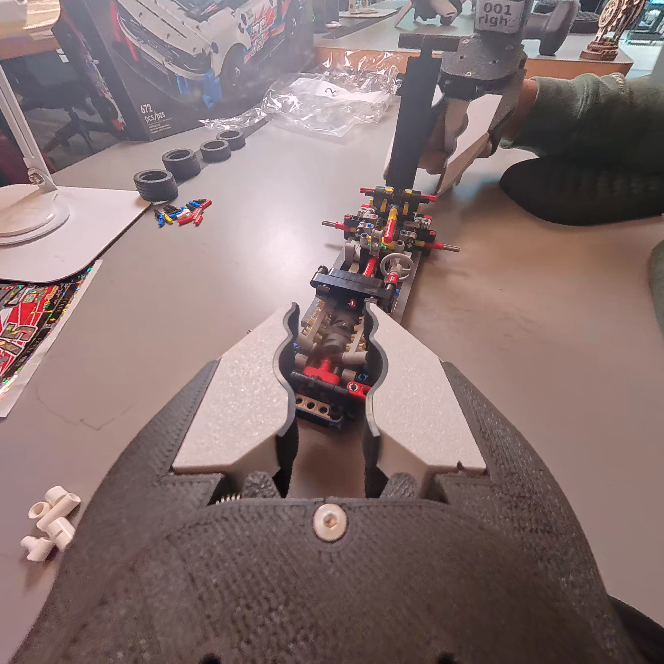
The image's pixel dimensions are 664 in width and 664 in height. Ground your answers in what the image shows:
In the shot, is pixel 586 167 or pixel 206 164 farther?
pixel 206 164

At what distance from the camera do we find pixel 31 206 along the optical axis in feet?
1.057

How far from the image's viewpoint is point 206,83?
0.471 m

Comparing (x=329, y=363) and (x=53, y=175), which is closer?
(x=329, y=363)

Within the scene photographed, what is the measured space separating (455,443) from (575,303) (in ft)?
0.809

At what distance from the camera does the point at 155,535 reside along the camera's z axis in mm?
52

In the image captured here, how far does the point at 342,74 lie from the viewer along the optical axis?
550 mm

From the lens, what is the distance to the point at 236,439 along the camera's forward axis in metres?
0.069

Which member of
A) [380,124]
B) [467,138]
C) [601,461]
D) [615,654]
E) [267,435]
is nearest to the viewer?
[615,654]

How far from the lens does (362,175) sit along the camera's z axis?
378 millimetres

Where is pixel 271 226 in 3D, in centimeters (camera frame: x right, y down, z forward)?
(-6.8, -11.7, 31.0)

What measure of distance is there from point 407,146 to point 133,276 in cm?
27.3

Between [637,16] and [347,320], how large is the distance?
0.714 metres

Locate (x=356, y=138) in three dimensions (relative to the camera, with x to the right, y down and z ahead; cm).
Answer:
(3.9, -31.8, 45.8)

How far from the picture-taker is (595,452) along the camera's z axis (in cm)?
16.4

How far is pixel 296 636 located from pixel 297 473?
12.9cm

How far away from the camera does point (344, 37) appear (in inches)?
25.96

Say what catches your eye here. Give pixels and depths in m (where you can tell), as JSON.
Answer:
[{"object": "green sleeve", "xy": [592, 144], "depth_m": 0.304}, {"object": "half-built lego chassis", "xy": [377, 266]}, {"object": "grey table", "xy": [222, 287], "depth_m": 0.254}]
